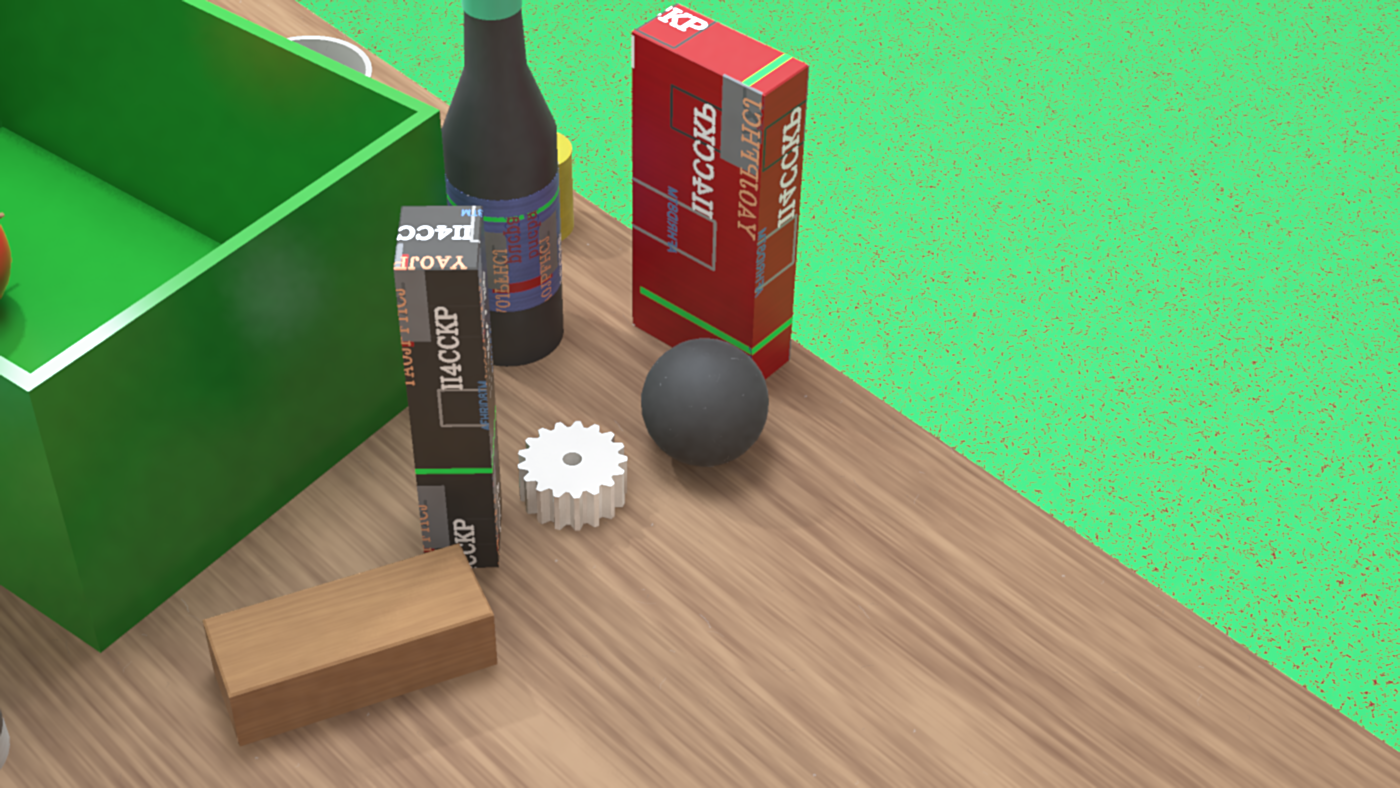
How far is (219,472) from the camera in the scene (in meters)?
0.990

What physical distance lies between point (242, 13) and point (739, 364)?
53.8cm

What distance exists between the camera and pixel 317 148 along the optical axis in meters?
1.084

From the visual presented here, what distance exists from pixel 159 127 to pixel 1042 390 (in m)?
1.327

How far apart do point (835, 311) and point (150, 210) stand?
4.135 ft

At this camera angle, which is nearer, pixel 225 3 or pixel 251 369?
pixel 251 369

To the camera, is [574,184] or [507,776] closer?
[507,776]

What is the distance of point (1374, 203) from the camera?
255.8 centimetres

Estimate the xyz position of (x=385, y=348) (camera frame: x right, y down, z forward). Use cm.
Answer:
(-16.4, -2.4, 106.3)

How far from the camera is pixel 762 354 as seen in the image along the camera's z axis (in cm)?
110.7

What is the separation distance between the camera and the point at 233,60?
108.6cm

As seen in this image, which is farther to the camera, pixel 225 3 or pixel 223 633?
pixel 225 3

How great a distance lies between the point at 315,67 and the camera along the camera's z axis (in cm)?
104.5

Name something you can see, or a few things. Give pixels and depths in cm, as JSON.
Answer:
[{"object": "ball", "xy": [704, 402], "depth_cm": 102.8}, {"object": "box", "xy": [715, 185], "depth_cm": 104.4}]

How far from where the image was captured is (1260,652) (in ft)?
6.606

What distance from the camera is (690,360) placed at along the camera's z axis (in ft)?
3.403

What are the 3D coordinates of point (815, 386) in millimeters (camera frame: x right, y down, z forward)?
(64, -4, 1122)

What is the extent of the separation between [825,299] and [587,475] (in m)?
1.388
